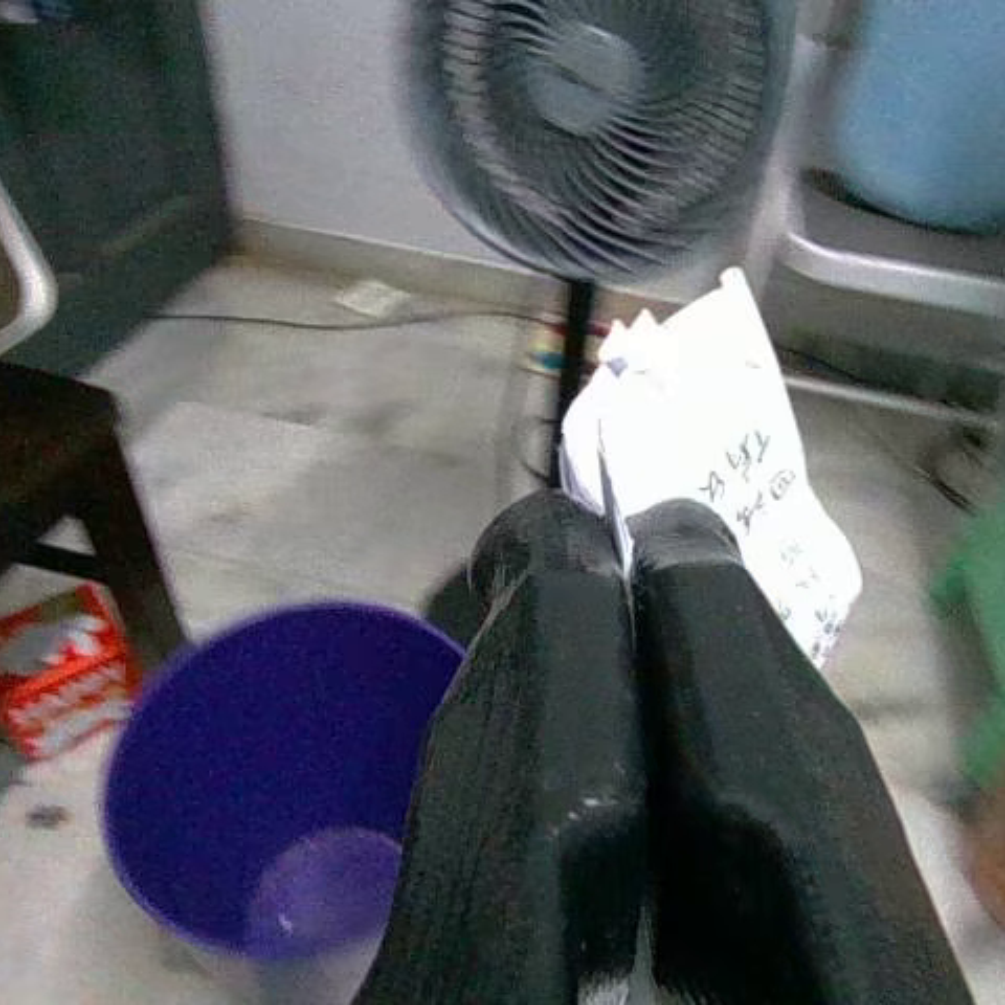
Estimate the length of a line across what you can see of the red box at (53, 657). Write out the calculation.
True size ≈ 14.3 cm
Opposite edges: (34, 608), (84, 735)
Size in the image = √((84 − 34)² + (735 − 608)²) = 136 px
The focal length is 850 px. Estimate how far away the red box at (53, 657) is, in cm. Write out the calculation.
Distance from the camera = focal length × true size / size in the image = 850 × 14.3 / 136 = 89.4 cm
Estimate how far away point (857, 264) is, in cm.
101.9
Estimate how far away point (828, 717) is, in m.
0.064
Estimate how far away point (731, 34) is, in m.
0.493
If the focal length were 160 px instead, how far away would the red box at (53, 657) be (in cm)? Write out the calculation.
Distance from the camera = focal length × true size / size in the image = 160 × 14.3 / 136 = 16.8 cm
